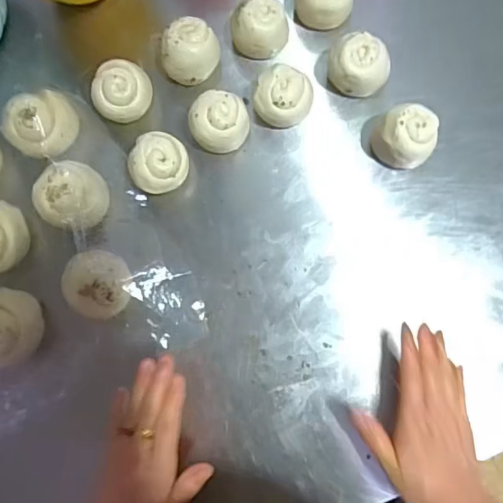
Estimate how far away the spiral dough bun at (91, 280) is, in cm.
47.5
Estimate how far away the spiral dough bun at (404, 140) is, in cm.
47.7
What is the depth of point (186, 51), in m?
0.495
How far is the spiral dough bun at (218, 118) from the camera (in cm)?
50.5
